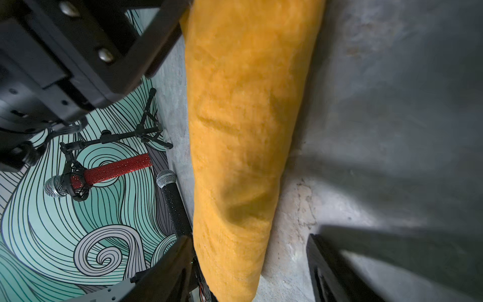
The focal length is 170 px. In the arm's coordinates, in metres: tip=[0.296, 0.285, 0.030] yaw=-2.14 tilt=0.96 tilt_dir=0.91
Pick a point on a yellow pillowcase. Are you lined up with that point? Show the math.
Yellow pillowcase: pixel (250, 40)
Spot straight below the gripper: (264, 232)
Error right in the picture: about -0.006 m
Error up in the picture: about 0.095 m
Picture right, in the arm's axes = (cos(yaw), sin(yaw)) = (cos(-2.14), sin(-2.14)) = (-0.539, -0.842)
Picture up, in the arm's axes = (-sin(yaw), cos(yaw)) = (0.842, -0.539)
Move = error right * picture right + error up * picture up = -0.006 * (-0.539, -0.842) + 0.095 * (0.842, -0.539) = (0.083, -0.046) m
Goal = tip + move = (0.296, 0.285) + (0.083, -0.046) = (0.379, 0.239) m
Length of the move = sqrt(0.083^2 + (-0.046)^2) = 0.095 m
Lined up (within 0.02 m)? 0.095 >= 0.02, so no
